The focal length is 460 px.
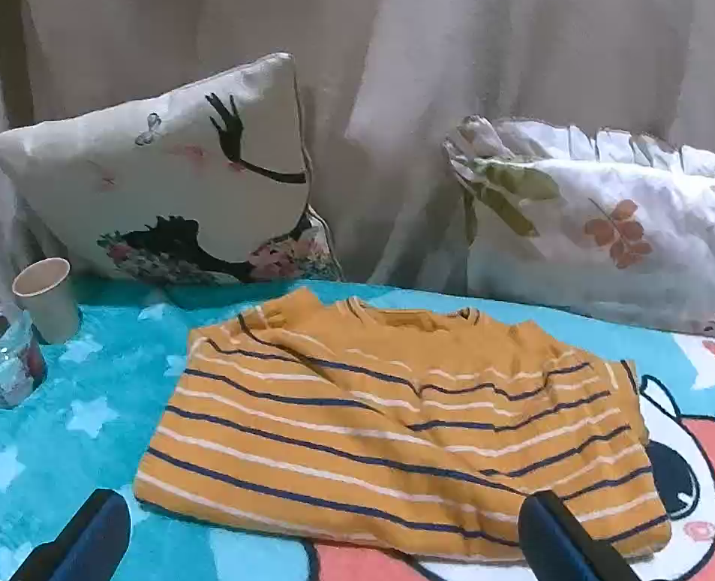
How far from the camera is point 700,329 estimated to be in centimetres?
48.1

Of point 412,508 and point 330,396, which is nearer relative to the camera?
point 412,508

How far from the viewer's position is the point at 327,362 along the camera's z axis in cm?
38.7

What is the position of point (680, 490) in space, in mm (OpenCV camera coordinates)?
(299, 166, 314)

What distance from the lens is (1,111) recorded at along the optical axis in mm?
424

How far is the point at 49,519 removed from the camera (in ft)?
0.95

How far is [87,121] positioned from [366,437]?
0.39 m

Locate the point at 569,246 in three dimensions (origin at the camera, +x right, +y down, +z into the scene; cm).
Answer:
(22.2, -5.2, 45.0)

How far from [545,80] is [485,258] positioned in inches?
8.21

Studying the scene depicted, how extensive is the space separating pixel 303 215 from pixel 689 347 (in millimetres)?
487

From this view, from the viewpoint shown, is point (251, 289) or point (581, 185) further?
point (251, 289)

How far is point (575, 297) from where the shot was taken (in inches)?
19.31

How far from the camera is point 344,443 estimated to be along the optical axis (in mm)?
327

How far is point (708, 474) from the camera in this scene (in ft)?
1.06

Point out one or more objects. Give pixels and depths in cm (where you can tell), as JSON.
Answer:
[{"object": "glass", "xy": [4, 353]}, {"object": "turquoise cartoon blanket", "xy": [45, 456], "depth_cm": 34.1}, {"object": "striped orange shirt", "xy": [391, 425], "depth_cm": 31.9}, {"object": "paper cup", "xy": [47, 299], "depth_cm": 42.8}]

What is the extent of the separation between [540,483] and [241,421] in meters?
0.23

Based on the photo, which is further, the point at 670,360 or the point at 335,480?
the point at 670,360

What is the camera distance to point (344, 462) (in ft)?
1.03
